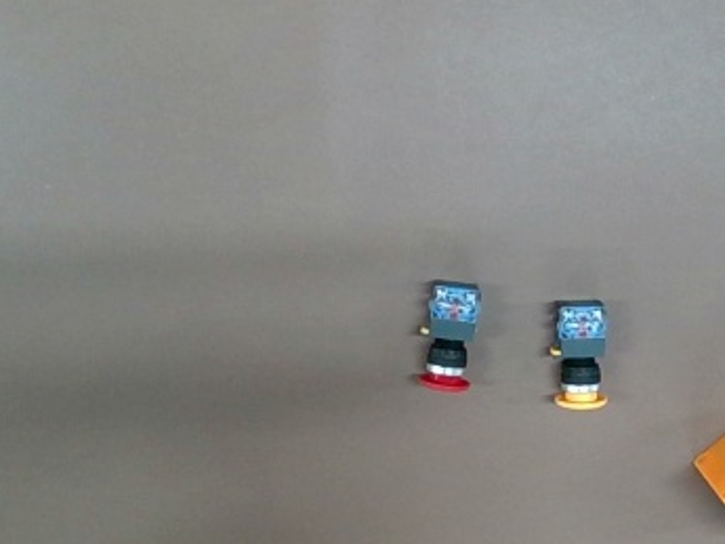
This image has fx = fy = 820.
Measured from the camera, the spot at (669, 347) is 58.9 centimeters away.
Measured from the camera, the spot at (572, 9) is 55.9 centimeters away.
Measured from the camera, the spot at (686, 194) is 57.0 centimeters away.
